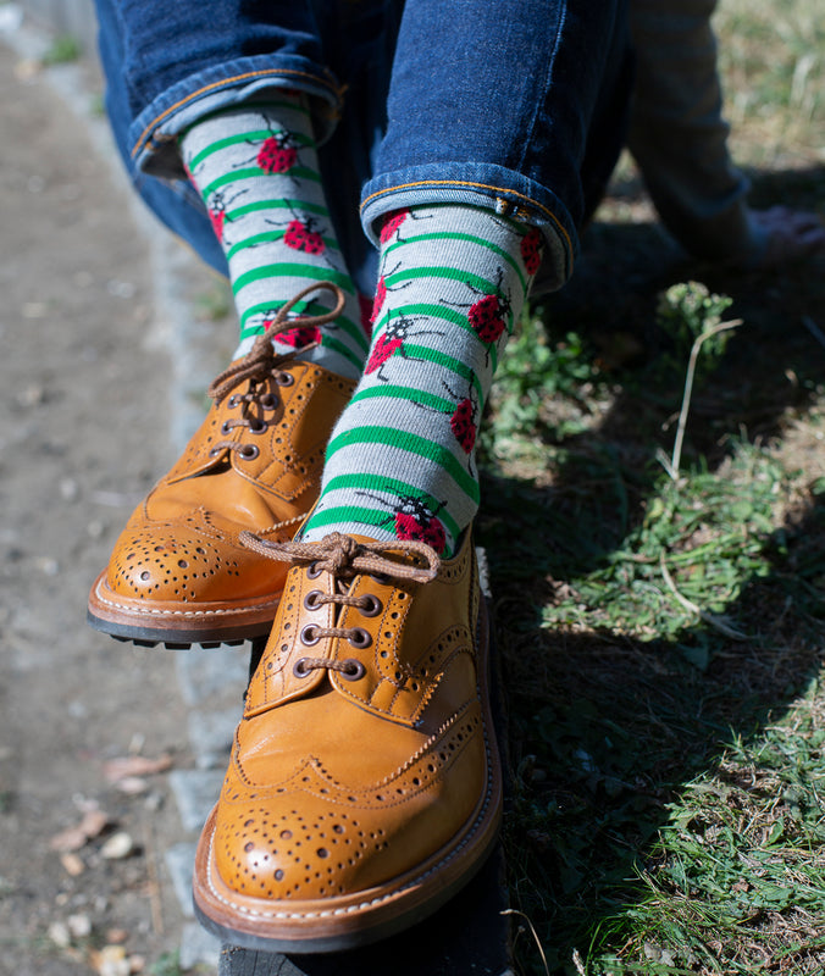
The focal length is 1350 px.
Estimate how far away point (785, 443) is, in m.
0.874
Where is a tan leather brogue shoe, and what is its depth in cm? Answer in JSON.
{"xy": [355, 753], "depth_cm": 57.6}
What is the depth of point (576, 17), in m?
0.666
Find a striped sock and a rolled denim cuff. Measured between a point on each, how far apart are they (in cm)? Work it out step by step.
Striped sock: at (425, 376), depth ≈ 63.8 cm
Rolled denim cuff: at (486, 197), depth ≈ 63.4 cm
Gap in the image plane ≈ 8.8 cm
Depth gap = 63.8 − 63.4 = 0.4 cm
Distance = √(gap in the image plane² + depth gap²) = √(8.8² + 0.4²) = 8.8 cm
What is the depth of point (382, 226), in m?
0.676
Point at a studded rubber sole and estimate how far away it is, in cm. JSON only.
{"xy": [177, 619], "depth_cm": 64.6}
